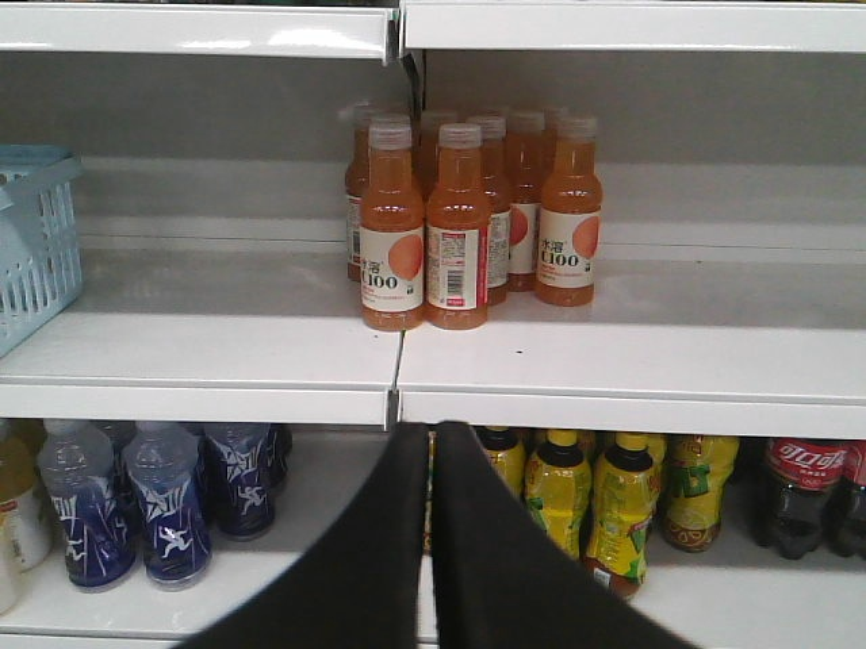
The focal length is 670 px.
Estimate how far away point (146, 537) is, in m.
0.721
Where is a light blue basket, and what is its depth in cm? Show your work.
Position in the image: (41, 262)
Endpoints: (41, 146), (41, 325)
Span in the image = 325 - 146 = 179 px
Real span: about 18.4 cm
Distance = focal length * real span / span in the image = 670 * 18.4 / 179 = 68.9 cm
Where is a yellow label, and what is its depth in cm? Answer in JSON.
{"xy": [624, 500], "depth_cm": 67.1}
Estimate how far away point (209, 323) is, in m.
0.674
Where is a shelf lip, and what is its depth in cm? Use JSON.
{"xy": [317, 33], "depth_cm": 45.0}
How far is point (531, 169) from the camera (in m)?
0.712
